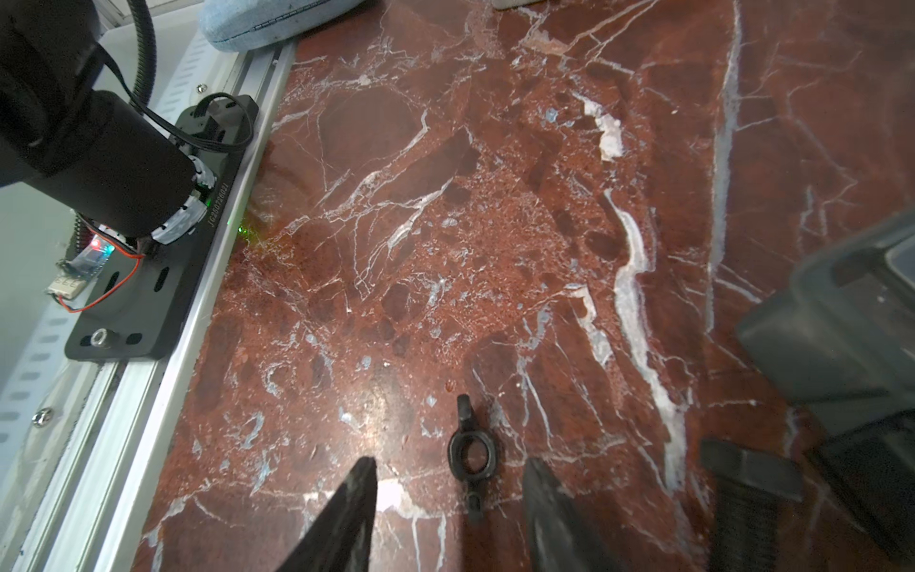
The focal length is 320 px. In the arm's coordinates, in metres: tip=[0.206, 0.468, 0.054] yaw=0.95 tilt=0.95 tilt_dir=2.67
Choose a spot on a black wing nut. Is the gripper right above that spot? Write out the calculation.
Black wing nut: pixel (471, 453)
Going straight down, the gripper lands at: (462, 469)
Offset right in the image ≈ 0.004 m
Offset up in the image ≈ 0.005 m
Image right, in the arm's axes = (cos(yaw), sin(yaw)) = (cos(0.95), sin(0.95)) = (0.582, 0.813)
Image up, in the arm's axes = (-sin(yaw), cos(yaw)) = (-0.813, 0.582)
Move = offset right × image right + offset up × image up = 0.004 × (0.582, 0.813) + 0.005 × (-0.813, 0.582) = (-0.002, 0.006) m
Goal = tip + move = (0.206, 0.468) + (-0.002, 0.006) = (0.204, 0.474) m
Length of the move = √((-0.002)² + 0.006²) = 0.006 m
Lined up (within 0.02 m)? 0.006 < 0.02, so yes
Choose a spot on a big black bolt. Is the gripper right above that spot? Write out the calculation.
Big black bolt: pixel (748, 490)
Going straight down, the gripper lands at: (462, 469)
Offset right in the image ≈ 0.089 m
Offset up in the image ≈ -0.005 m
Image right, in the arm's axes = (cos(yaw), sin(yaw)) = (cos(0.95), sin(0.95)) = (0.582, 0.813)
Image up, in the arm's axes = (-sin(yaw), cos(yaw)) = (-0.813, 0.582)
Move = offset right × image right + offset up × image up = 0.089 × (0.582, 0.813) + (-0.005) × (-0.813, 0.582) = (0.056, 0.069) m
Goal = tip + move = (0.206, 0.468) + (0.056, 0.069) = (0.262, 0.537) m
Length of the move = √(0.056² + 0.069²) = 0.089 m
Lined up (within 0.02 m)? 0.089 ≥ 0.02, so no
